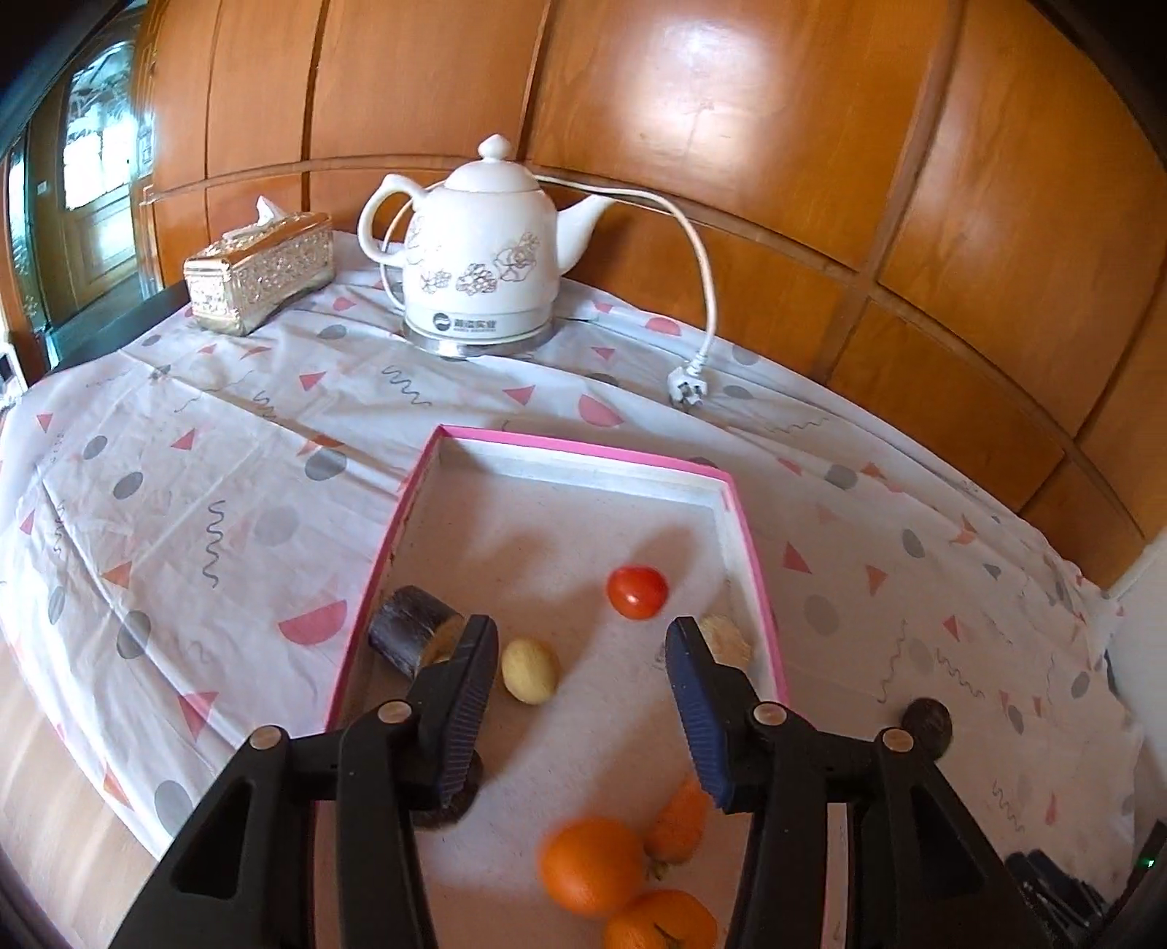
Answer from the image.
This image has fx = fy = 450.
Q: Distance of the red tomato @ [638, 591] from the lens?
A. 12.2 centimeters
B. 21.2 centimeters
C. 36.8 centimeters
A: B. 21.2 centimeters
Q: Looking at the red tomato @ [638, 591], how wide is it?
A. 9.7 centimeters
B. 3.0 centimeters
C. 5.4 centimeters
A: B. 3.0 centimeters
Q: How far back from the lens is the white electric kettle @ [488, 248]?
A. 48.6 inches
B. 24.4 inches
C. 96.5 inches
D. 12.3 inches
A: D. 12.3 inches
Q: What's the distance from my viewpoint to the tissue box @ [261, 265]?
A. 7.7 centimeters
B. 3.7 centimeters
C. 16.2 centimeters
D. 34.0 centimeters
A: D. 34.0 centimeters
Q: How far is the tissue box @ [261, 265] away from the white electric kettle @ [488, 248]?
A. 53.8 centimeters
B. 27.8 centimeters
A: B. 27.8 centimeters
